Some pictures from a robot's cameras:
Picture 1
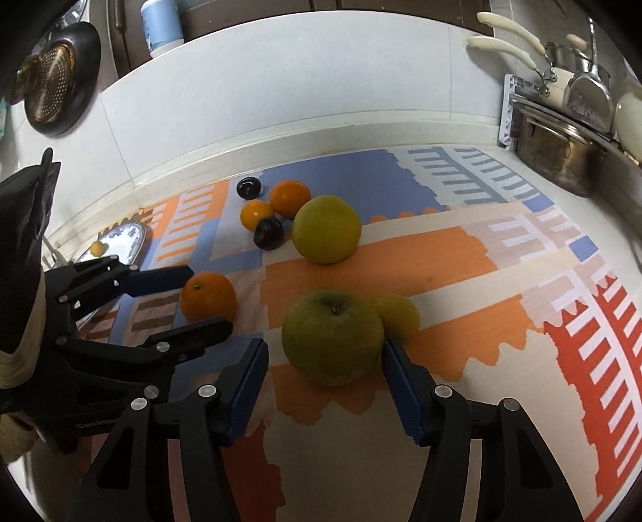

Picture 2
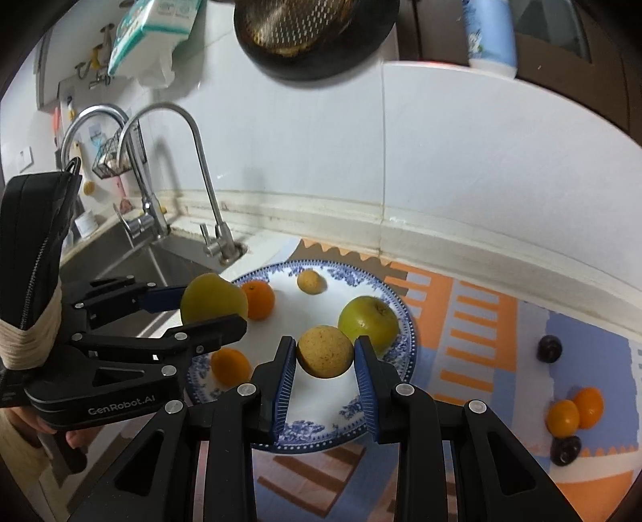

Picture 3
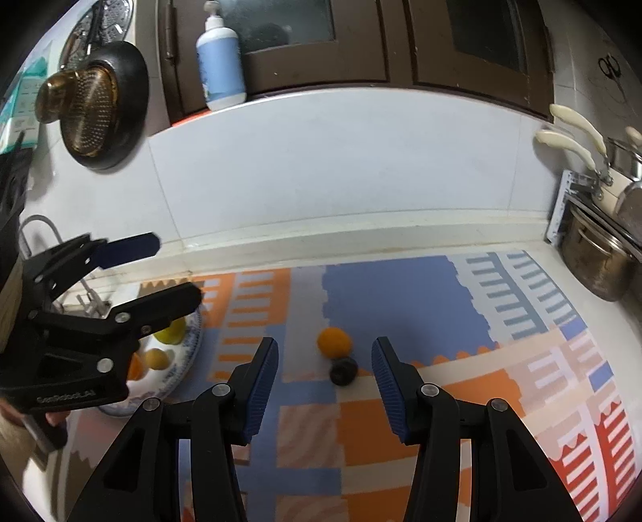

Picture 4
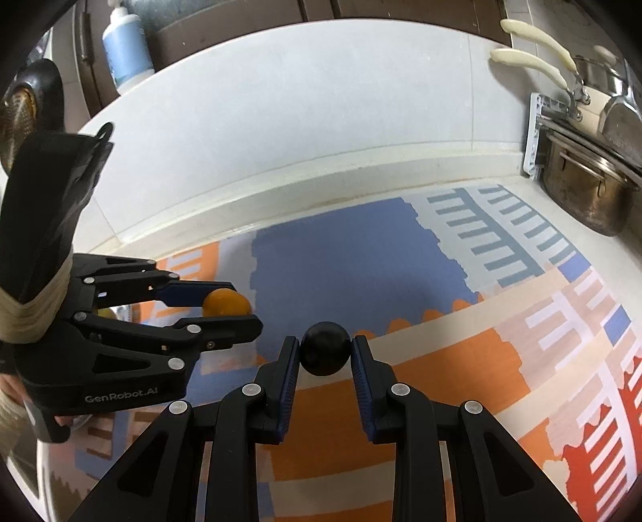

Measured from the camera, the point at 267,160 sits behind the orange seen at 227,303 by 137mm.
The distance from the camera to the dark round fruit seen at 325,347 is 111mm.
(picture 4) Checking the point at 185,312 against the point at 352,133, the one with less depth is the point at 185,312.
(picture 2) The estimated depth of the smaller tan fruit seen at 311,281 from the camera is 263mm.
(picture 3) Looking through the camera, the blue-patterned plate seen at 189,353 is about 243mm away.
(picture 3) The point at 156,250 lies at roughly 152mm from the camera.
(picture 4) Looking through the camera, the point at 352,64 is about 209mm away.
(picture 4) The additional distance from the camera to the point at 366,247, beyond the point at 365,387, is 166mm.
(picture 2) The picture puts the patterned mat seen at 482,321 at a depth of 217mm.
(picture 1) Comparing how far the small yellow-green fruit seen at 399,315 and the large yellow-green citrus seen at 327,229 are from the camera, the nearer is the small yellow-green fruit.
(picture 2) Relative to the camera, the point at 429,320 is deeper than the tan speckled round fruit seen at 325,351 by 123mm.
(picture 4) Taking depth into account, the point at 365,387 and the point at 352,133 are 294mm apart.
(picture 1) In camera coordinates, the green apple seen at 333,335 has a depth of 101mm.
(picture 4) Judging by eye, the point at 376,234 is 255mm from the camera.
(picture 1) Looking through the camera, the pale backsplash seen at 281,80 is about 272mm away.
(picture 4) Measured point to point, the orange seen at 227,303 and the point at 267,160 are 213mm apart.
